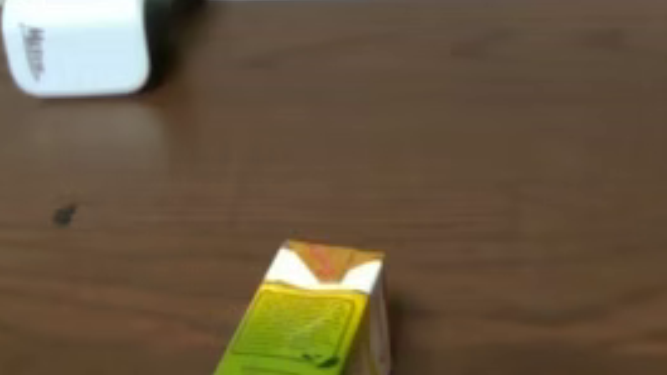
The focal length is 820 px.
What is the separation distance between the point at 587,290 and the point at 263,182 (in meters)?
0.170

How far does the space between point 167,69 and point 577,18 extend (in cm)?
28.0

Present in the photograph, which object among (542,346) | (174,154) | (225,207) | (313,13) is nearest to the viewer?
(542,346)

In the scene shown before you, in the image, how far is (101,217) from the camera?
0.409 metres

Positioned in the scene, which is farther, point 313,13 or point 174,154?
point 313,13

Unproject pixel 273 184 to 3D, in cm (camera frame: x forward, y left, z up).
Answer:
(42.1, 3.0, 0.2)

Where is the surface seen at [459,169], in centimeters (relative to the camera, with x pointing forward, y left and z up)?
(41.8, -6.5, 1.0)

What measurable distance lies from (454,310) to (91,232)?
179 mm

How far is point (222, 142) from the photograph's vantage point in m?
0.457

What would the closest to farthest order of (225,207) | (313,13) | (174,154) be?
(225,207) < (174,154) < (313,13)

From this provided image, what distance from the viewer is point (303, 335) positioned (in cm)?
25.3

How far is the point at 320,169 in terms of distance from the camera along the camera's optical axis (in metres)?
0.428

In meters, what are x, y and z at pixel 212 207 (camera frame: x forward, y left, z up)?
(0.409, 0.059, -0.009)

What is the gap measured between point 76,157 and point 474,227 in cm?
22.4

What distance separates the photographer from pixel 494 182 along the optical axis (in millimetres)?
405

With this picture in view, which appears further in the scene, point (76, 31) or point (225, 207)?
point (76, 31)

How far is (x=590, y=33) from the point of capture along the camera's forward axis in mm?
529

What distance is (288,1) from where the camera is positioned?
0.612 m

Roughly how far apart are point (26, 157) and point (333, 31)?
219 millimetres

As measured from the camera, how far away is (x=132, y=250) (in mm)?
387

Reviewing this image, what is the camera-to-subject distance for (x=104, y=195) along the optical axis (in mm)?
426

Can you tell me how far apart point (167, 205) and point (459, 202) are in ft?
0.476
